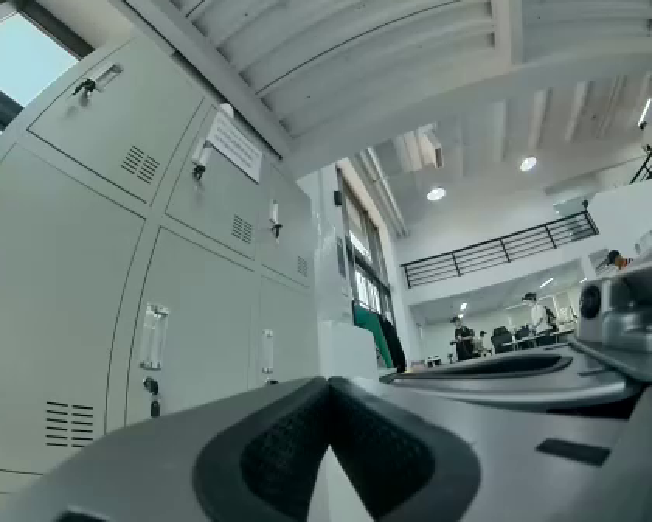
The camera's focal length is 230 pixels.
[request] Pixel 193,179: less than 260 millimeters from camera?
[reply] no
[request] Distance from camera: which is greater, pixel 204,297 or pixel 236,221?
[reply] pixel 236,221
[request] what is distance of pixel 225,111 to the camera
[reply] 661 millimeters
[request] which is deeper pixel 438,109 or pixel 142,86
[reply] pixel 438,109
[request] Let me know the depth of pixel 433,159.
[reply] 4733 millimeters
